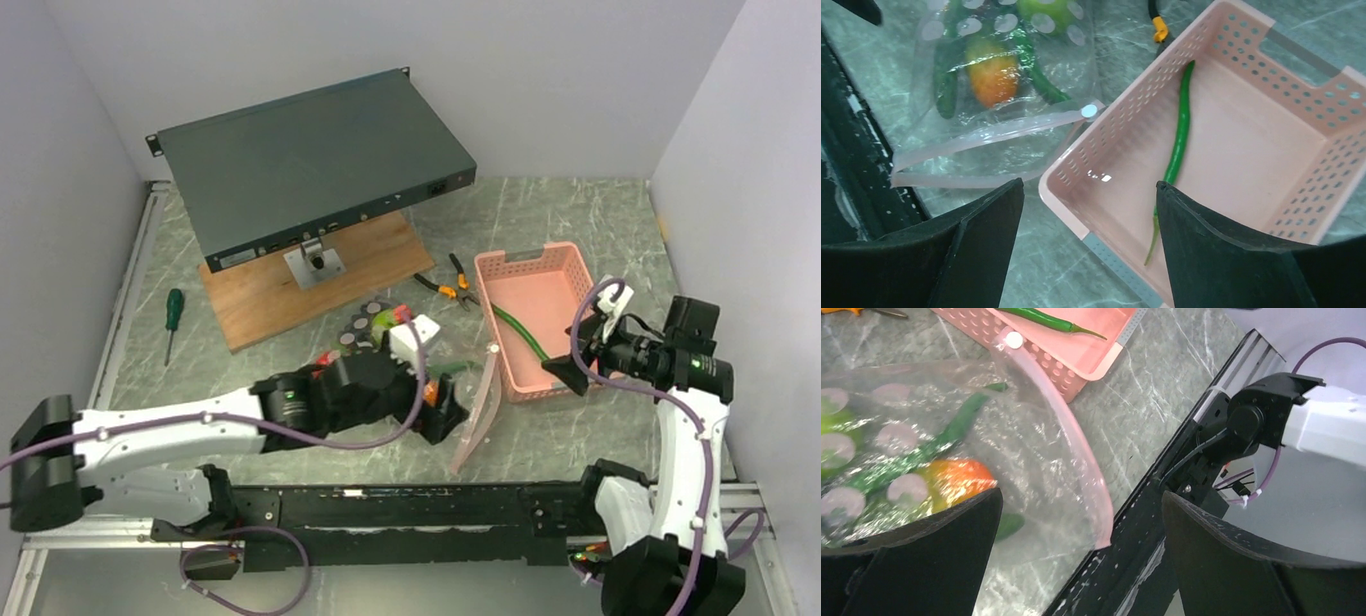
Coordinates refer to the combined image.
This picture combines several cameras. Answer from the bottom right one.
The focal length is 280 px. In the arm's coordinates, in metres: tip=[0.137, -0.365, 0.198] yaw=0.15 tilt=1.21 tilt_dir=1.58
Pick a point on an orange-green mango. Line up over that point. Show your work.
Orange-green mango: at (952, 481)
Going straight down, the gripper lands at: (1028, 523)
Gap right in the image ≈ -0.074 m
Gap up in the image ≈ 0.022 m
Image right, in the arm's axes = (cos(yaw), sin(yaw)) = (cos(0.15), sin(0.15)) = (0.989, 0.149)
Image up, in the arm's axes = (-sin(yaw), cos(yaw)) = (-0.149, 0.989)
Move = gap right · image right + gap up · image up = -0.074 · (0.989, 0.149) + 0.022 · (-0.149, 0.989) = (-0.076, 0.011) m
New position = tip + move = (0.137, -0.365) + (-0.076, 0.011) = (0.061, -0.354) m
Distance to move = √((-0.076)² + 0.011²) = 0.077 m
Lined up before the move (within 0.02 m)? 0.077 ≥ 0.02, so no
